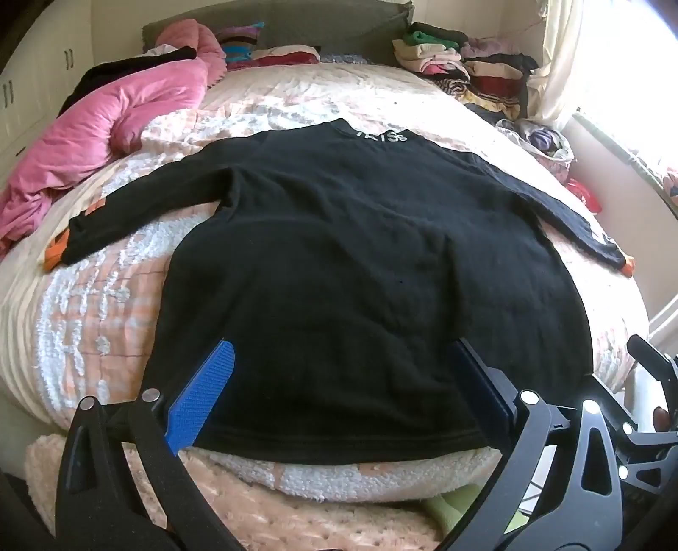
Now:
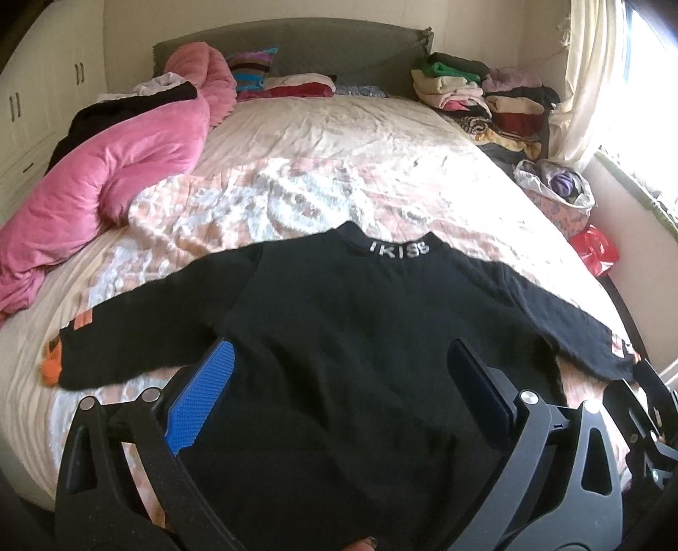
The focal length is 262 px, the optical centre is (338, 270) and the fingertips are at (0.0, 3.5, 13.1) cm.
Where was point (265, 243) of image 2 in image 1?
[269, 131]
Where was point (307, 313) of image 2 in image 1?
[306, 164]
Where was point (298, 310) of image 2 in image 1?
[298, 162]
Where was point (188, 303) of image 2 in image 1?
[202, 165]
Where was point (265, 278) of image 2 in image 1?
[270, 147]
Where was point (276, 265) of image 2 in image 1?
[279, 142]
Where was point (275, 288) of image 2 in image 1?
[279, 152]
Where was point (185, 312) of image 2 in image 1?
[200, 170]
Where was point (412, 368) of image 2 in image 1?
[399, 197]
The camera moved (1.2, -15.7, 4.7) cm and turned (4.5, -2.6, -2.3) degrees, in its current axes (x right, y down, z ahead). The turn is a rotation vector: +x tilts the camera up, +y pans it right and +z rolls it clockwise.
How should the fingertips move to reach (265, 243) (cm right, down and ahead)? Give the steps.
In image 1: (269, 131)
Lens distortion: too large to triangulate
Estimated depth ≈ 33.1 cm
Right of the camera ≈ -9.5 cm
Down from the camera ≈ -3.5 cm
From the fingertips = (right, down, depth) - fingertips = (-9.5, -3.5, 33.1) - (0.0, 3.5, 13.1) = (-9.5, -7.0, 20.0) cm
Is that point where the fingertips would close? no
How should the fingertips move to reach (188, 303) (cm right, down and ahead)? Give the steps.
In image 1: (202, 165)
Lens distortion: too large to triangulate
Estimated depth ≈ 25.9 cm
Right of the camera ≈ -17.0 cm
Down from the camera ≈ 3.7 cm
From the fingertips = (right, down, depth) - fingertips = (-17.0, 3.7, 25.9) - (0.0, 3.5, 13.1) = (-17.0, 0.2, 12.8) cm
Is that point where the fingertips would close? no
